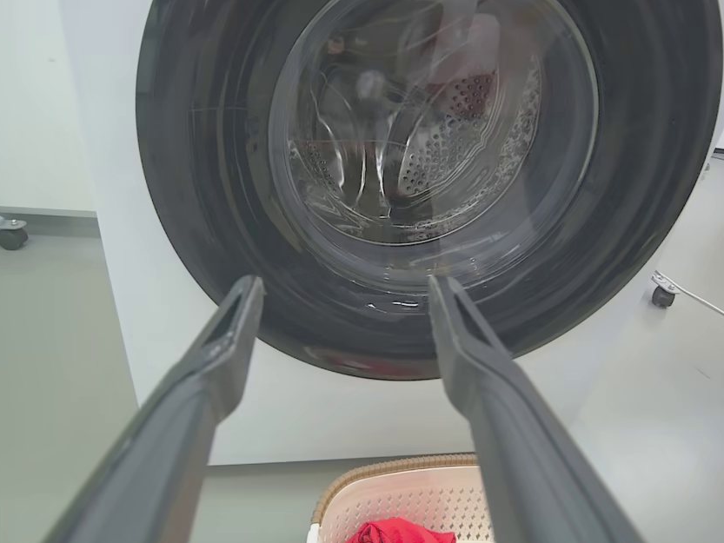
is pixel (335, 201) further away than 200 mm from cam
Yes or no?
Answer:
Yes.
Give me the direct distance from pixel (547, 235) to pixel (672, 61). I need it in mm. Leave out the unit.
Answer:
181
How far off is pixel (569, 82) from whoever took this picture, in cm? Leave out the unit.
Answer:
38.2
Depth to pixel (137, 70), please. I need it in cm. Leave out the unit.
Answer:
29.9
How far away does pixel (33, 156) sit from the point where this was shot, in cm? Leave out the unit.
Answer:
97.7
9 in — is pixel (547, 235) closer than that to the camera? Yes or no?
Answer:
No.
